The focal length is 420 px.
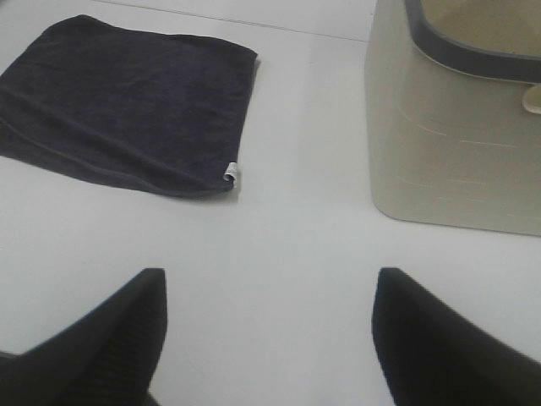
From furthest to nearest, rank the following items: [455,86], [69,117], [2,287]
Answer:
1. [69,117]
2. [2,287]
3. [455,86]

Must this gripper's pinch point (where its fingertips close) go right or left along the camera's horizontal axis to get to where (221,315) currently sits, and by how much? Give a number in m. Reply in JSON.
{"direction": "left", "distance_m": 0.043}

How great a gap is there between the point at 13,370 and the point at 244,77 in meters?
0.55

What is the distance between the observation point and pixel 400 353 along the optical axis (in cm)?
10.2

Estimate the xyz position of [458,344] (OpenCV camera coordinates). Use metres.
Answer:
(0.035, 0.029, 0.080)

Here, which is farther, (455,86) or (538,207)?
(538,207)

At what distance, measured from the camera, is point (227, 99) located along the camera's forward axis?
555 mm

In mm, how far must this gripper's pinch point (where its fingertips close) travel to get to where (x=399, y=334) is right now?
36

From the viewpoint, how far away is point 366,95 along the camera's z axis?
1.839 feet

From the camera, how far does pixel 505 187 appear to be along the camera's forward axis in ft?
1.24

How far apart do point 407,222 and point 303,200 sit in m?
0.11

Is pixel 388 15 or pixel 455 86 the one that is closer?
pixel 455 86

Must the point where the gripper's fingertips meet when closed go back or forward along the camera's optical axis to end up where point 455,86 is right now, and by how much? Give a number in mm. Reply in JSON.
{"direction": "forward", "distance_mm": 180}

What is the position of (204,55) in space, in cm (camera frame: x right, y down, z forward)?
(-9.7, -19.4, 62.0)

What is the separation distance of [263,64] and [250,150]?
179 millimetres

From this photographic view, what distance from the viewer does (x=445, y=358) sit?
80 millimetres

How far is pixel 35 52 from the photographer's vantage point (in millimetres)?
597

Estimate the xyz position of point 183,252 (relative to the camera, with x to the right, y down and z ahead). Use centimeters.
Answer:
(-8.3, 6.1, 40.1)

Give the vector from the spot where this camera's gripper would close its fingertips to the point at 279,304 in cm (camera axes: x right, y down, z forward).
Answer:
(0.7, 7.0, 25.1)

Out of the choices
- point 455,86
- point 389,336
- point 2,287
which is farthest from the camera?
point 2,287

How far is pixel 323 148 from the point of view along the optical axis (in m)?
0.51

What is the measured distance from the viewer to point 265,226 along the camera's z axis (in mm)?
426

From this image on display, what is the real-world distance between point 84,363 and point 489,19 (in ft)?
2.17

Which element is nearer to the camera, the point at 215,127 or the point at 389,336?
the point at 389,336

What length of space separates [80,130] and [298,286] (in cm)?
31.4

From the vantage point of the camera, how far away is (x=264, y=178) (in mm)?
468

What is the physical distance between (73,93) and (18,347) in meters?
0.33
